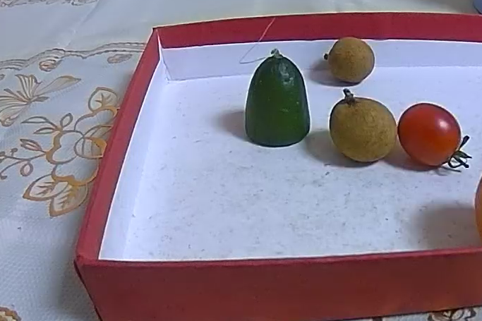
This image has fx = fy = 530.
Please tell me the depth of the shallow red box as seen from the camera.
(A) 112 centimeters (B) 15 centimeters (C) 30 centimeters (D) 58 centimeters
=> (B) 15 centimeters
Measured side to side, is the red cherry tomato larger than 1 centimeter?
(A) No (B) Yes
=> (B) Yes
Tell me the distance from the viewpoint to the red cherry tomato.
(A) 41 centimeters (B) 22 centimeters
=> (B) 22 centimeters
